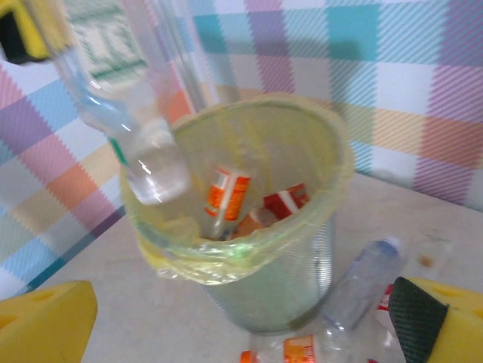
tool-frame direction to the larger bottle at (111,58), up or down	Up.
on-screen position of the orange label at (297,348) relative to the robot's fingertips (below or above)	Below.
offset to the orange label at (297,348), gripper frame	Right: 7.8 centimeters, then down: 30.1 centimeters, then forward: 18.8 centimeters.
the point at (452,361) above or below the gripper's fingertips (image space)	Below.
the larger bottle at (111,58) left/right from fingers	Left: 7.1 centimeters.
